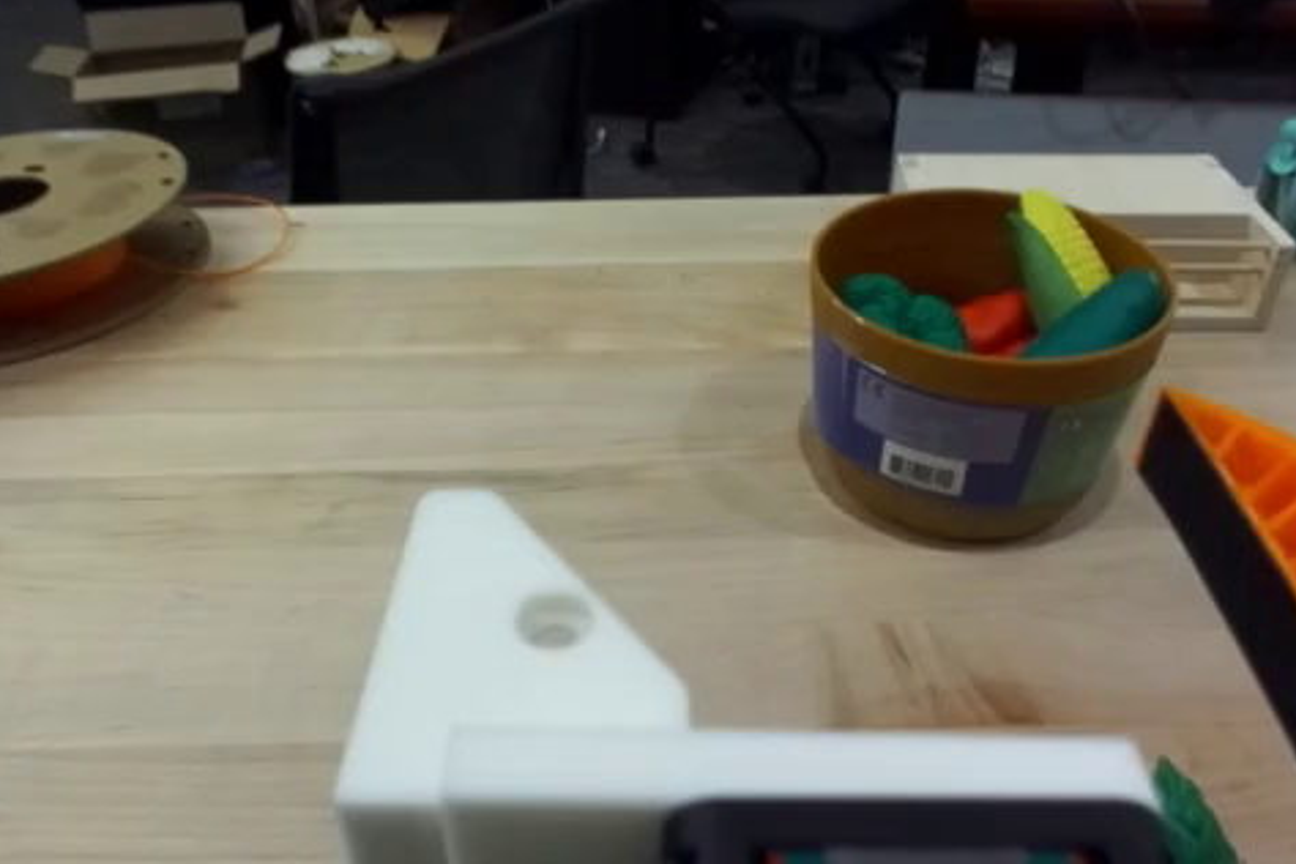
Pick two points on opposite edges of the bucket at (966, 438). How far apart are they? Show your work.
True size ≈ 12.1 cm
Edge pixels: (813, 366), (1149, 366)
Size in the image = 1149 − 813 = 336 px
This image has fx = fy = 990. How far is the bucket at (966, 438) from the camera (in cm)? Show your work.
Distance = focal length × true size ÷ size in the image = 990 × 12.1 ÷ 336 = 35.7 cm
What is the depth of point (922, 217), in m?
0.448
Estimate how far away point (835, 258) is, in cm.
42.4
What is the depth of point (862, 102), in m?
3.048
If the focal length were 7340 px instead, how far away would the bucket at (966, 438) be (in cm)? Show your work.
Distance = focal length × true size ÷ size in the image = 7340 × 12.1 ÷ 336 = 264.3 cm
